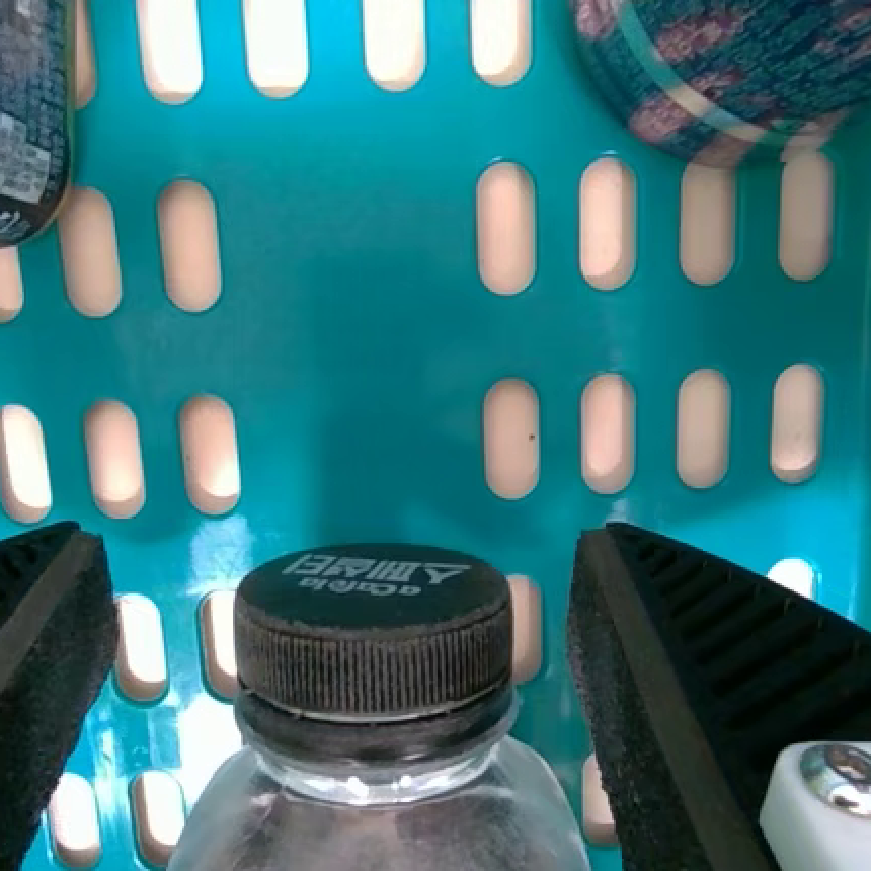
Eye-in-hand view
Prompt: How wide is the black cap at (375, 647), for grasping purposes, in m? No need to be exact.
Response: About 0.04 metres across.

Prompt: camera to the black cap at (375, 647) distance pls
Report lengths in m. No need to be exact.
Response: Looks like 0.09 metres.

